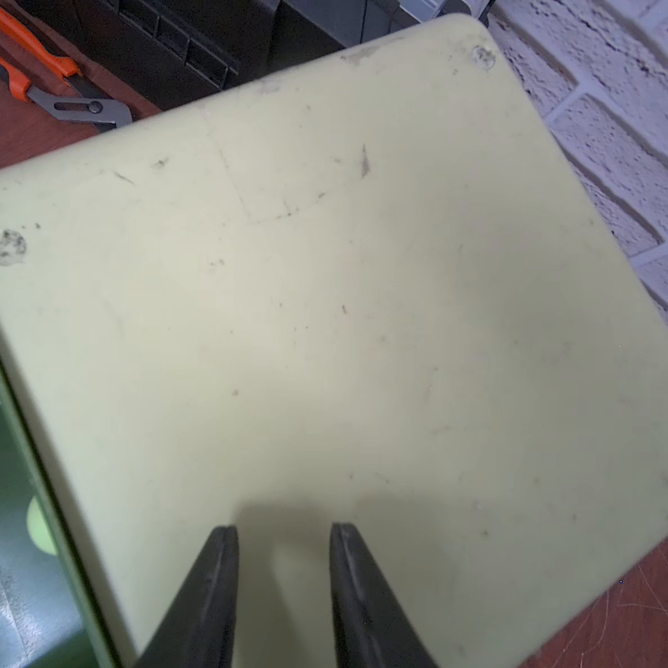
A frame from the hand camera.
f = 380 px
Query: For pointing straight at the pliers, is the needed shift up or down in the camera frame?
Result: Up.
Query: How far does the hand have to reach forward to get level with the pliers, in cm?
Result: 33.5 centimetres.
Query: Give the lateral move that would center the gripper on the pliers. Measure in cm.
Result: 18.4 centimetres to the left.
